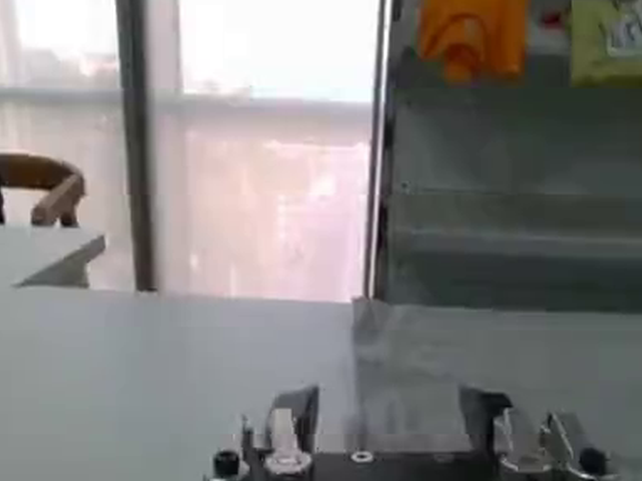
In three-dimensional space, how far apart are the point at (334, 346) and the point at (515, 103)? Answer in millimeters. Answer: 1080mm
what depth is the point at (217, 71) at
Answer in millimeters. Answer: 1589mm
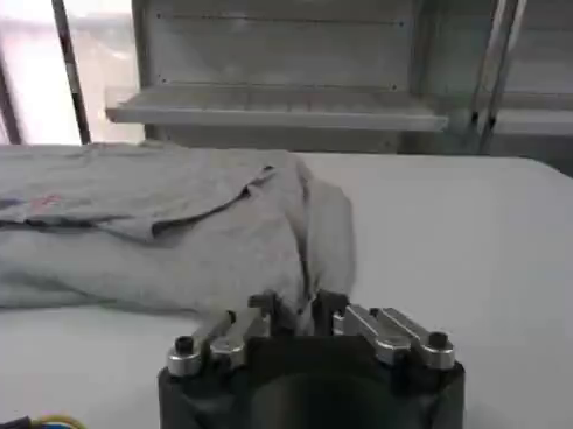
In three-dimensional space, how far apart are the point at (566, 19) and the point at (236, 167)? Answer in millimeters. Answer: 1361mm
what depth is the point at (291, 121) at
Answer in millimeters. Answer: 1003mm
